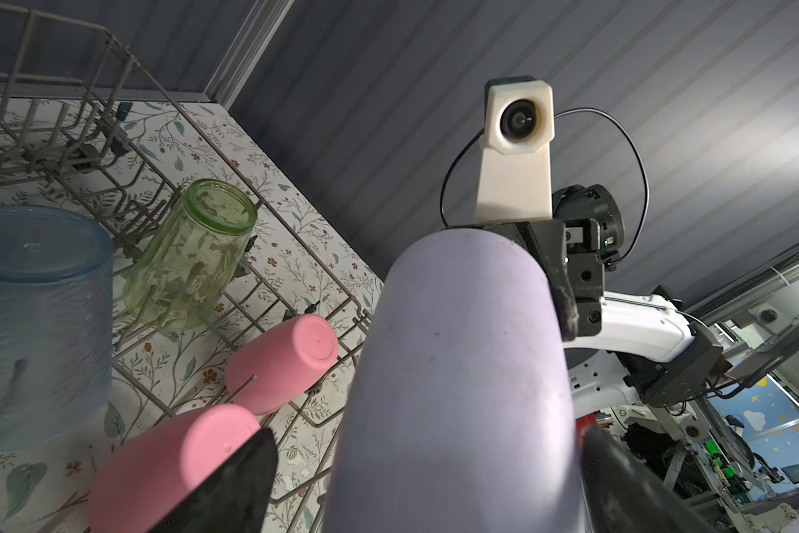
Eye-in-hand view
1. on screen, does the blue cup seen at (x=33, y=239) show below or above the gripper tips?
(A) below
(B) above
B
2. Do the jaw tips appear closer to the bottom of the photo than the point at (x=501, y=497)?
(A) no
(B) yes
A
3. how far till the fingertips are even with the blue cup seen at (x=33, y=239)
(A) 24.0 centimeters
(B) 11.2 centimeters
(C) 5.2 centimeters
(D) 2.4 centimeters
B
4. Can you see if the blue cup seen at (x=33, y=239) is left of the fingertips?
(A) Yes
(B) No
A
